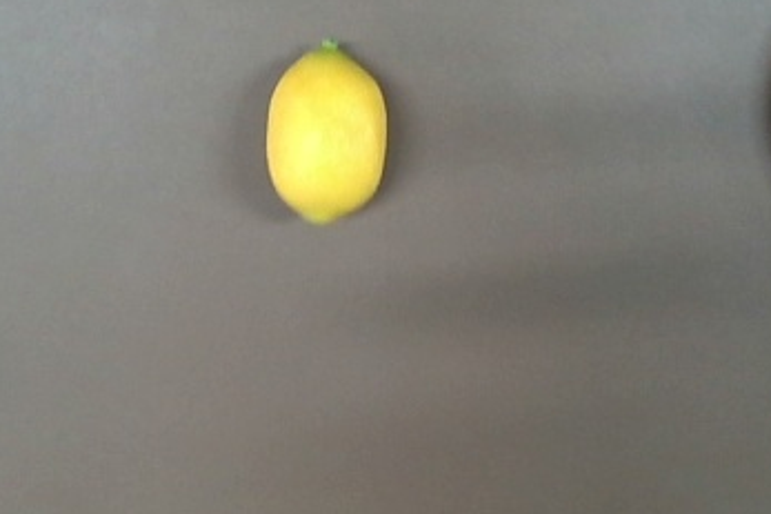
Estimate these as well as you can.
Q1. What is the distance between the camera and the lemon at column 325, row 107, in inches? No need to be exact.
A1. approximately 17 in

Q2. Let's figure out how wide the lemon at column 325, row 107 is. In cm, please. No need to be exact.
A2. approximately 6 cm

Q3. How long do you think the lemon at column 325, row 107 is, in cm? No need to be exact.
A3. approximately 9 cm

